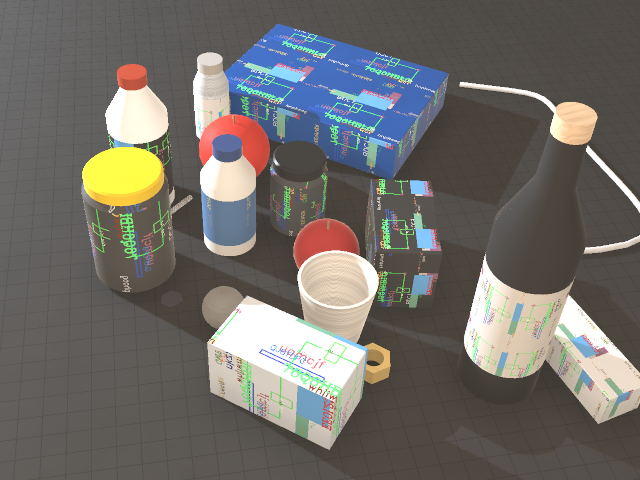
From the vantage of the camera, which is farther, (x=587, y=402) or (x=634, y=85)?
(x=634, y=85)

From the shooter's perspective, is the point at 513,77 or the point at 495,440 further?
the point at 513,77

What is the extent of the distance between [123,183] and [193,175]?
0.227 meters

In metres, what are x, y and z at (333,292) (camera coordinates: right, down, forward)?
(0.014, 0.053, 0.845)

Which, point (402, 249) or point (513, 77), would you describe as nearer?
point (402, 249)

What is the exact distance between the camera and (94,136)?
41.68 inches

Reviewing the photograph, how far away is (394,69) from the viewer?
1.110m

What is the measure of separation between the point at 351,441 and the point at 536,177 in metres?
0.285

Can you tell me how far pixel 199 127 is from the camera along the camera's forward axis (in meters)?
1.053

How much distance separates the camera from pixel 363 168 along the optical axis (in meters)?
1.031

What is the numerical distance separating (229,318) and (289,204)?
0.191 meters

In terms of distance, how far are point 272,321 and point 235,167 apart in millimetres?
180

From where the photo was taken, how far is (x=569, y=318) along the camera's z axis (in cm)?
82.0

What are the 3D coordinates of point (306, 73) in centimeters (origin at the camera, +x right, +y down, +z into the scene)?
(-1.7, -21.6, 109.2)

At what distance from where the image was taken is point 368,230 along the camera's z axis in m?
0.906

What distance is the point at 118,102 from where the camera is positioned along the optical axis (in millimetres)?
875

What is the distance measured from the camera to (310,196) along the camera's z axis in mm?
898

